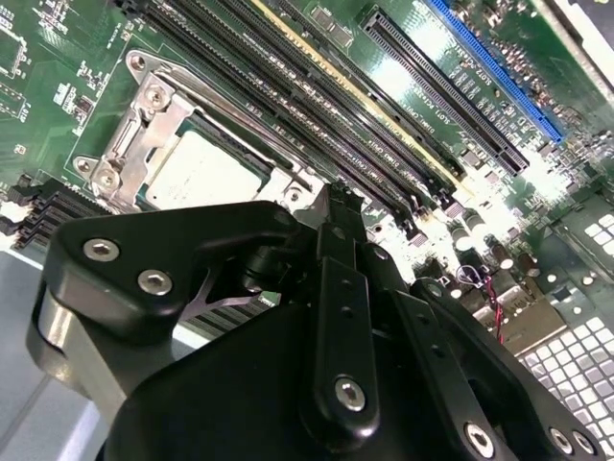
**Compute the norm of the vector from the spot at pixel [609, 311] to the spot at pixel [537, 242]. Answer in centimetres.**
4.3 cm

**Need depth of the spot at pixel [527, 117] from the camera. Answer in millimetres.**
156 mm

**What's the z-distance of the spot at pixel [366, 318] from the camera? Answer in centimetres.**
8.5 cm

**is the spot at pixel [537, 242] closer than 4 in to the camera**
no

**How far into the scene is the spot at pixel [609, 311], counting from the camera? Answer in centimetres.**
16.0 cm

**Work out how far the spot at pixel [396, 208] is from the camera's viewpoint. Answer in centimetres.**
17.6 cm

